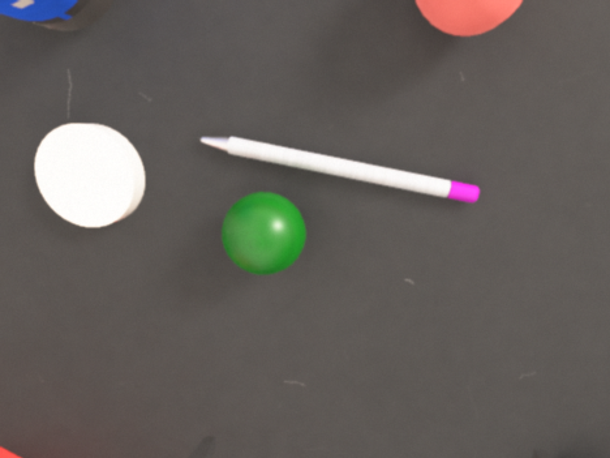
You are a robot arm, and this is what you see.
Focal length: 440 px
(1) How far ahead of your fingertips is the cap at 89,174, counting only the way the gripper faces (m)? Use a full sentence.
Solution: The along-axis distance from the fingertips to the cap at 89,174 works out to 0.114 m.
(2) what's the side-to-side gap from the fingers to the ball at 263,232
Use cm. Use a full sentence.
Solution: To line the gripper up with the ball at 263,232, it needs to move 4.4 cm to the left.
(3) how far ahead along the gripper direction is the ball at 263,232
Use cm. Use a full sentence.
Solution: In the gripper's forward direction, the gap from the tips to the ball at 263,232 measures 8.2 cm.
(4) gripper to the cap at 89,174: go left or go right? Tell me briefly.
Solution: Measured against the claw, the cap at 89,174 lies left.
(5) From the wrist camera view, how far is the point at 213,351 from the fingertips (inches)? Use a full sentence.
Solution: The distance from the fingertips to the point at 213,351 is 6.1 in.
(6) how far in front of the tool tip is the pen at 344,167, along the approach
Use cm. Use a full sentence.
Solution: The approach depth from the fingertips to the pen at 344,167 is about 11.1 cm.
